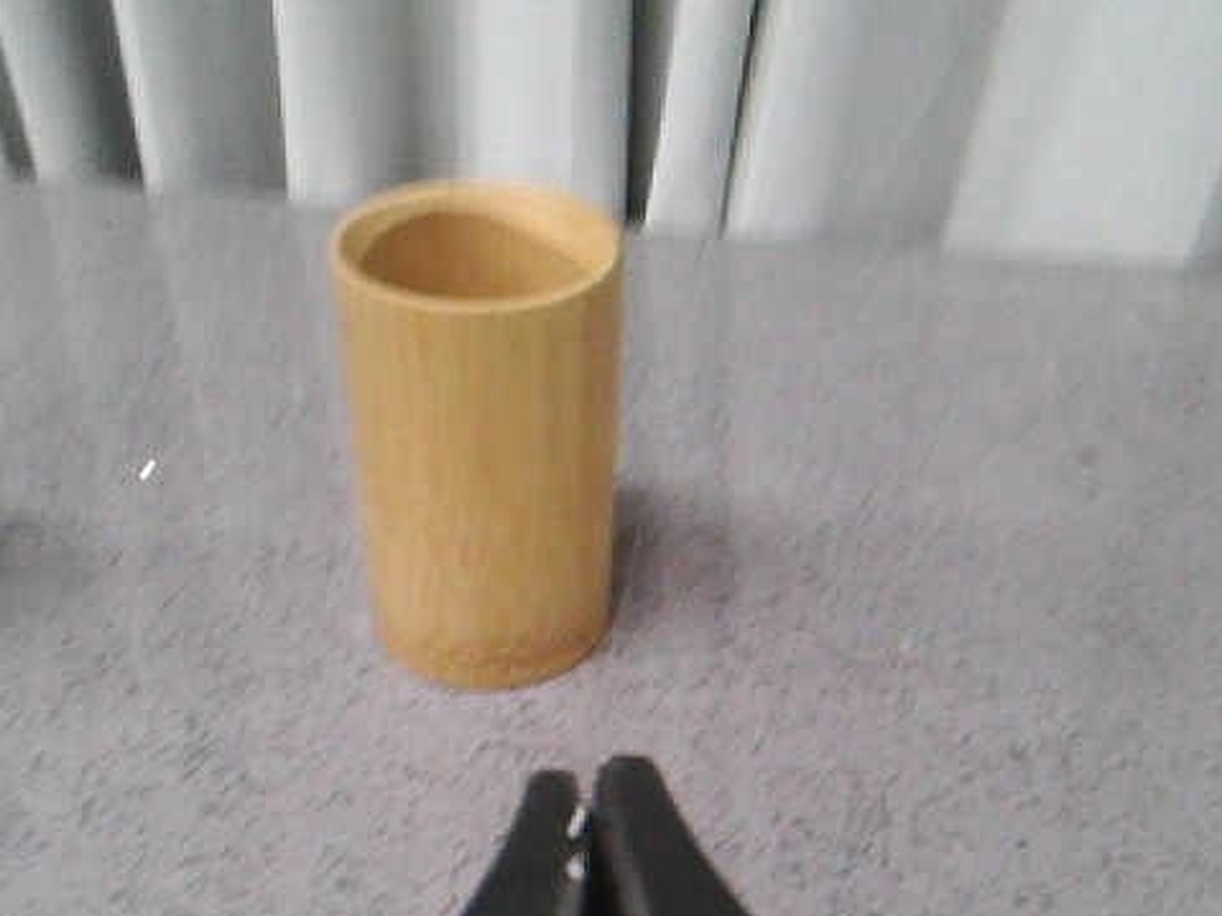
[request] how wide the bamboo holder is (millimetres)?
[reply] Approx. 76 mm.
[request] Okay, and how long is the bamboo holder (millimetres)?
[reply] Approx. 150 mm.
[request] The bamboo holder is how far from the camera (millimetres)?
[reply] Approx. 328 mm.
